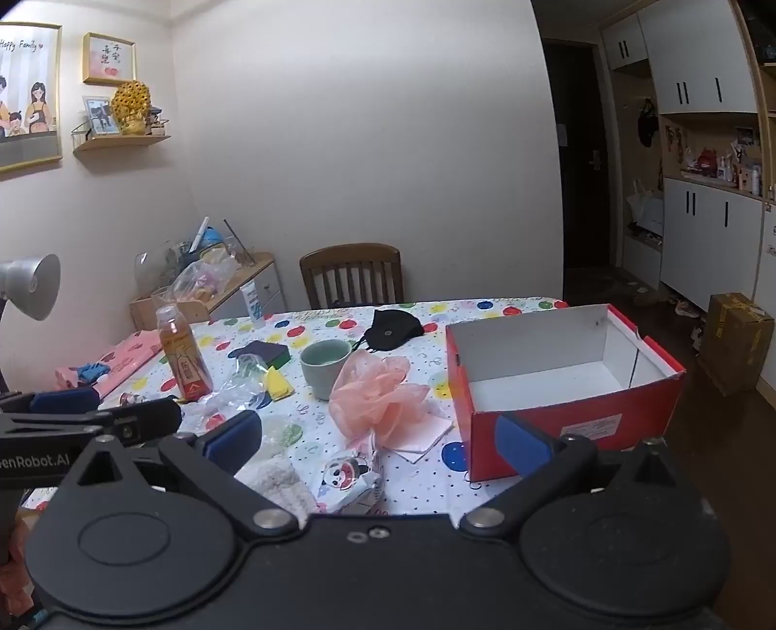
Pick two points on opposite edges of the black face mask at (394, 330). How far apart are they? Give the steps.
True size ≈ 11.9 cm
Edge pixels: (366, 330), (423, 330)
Size in the image = 423 - 366 = 57 px
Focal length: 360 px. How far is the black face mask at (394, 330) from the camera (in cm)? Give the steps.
Depth = focal length * true size / size in the image = 360 * 11.9 / 57 = 75.2 cm
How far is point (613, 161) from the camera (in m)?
2.390
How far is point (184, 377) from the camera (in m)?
0.603
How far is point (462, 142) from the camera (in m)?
1.272
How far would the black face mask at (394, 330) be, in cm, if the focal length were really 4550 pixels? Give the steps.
Depth = focal length * true size / size in the image = 4550 * 11.9 / 57 = 949.9 cm
